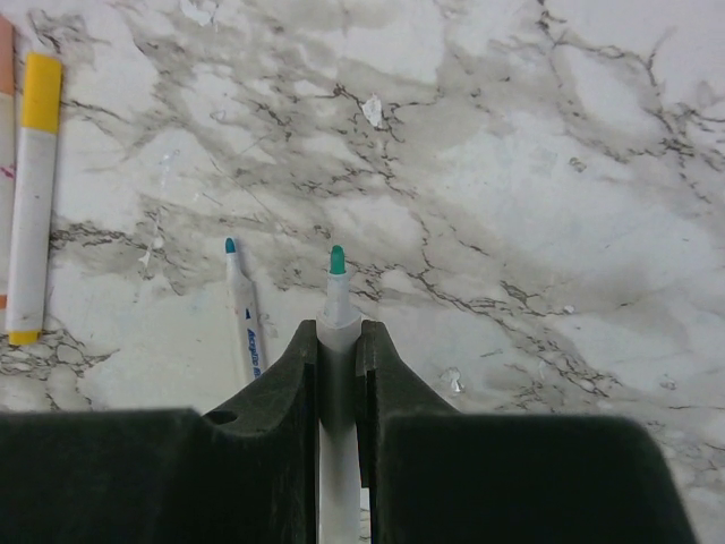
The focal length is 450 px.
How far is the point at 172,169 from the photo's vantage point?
0.634ft

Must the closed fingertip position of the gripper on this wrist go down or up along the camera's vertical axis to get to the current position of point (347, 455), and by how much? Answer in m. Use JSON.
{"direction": "down", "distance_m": 0.036}

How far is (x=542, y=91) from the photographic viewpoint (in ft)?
0.62

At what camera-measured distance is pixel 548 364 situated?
19.9cm

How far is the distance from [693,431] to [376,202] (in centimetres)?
17.8

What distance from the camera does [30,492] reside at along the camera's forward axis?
3.0 centimetres

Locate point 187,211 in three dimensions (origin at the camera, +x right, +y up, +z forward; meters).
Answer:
(-0.078, 0.027, 0.195)

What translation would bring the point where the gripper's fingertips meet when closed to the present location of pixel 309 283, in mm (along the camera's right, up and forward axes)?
(-17, 14, 48)

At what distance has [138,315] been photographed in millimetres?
199

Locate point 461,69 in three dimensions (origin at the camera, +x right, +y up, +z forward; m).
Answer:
(0.041, 0.087, 0.188)

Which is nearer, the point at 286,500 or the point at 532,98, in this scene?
the point at 286,500

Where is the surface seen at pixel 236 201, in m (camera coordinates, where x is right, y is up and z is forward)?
(-0.056, 0.032, 0.194)

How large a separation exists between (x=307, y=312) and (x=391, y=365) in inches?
4.02

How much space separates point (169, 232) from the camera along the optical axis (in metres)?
0.20

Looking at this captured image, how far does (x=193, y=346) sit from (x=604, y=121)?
20.5 centimetres

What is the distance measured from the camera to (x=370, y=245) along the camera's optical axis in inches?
7.68

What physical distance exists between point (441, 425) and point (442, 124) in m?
0.18

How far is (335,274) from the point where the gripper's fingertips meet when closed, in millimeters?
18

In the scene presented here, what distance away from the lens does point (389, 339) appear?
0.12 meters

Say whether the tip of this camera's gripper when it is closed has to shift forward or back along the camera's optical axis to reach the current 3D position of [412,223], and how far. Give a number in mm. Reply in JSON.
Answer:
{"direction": "forward", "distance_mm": 45}

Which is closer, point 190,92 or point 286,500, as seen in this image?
point 286,500

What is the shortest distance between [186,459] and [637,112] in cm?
21.8

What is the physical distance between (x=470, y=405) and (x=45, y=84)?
8.98 inches

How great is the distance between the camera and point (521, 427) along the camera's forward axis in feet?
0.11
